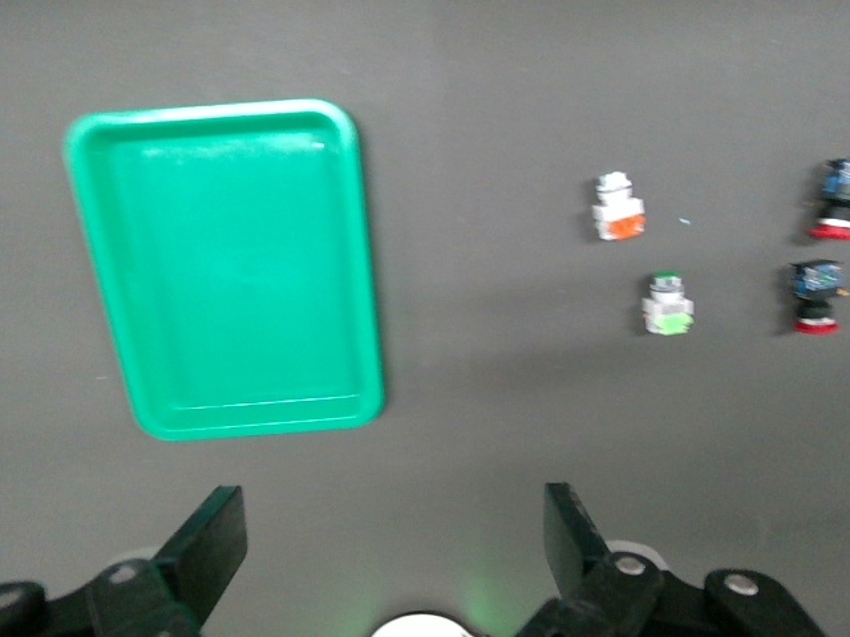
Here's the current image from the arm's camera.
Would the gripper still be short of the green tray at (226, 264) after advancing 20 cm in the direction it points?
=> Yes
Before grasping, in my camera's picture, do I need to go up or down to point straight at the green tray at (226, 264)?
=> Up
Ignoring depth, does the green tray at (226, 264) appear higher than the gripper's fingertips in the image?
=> Yes
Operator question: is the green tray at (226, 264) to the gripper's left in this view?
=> Yes
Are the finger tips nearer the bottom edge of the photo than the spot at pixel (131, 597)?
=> No
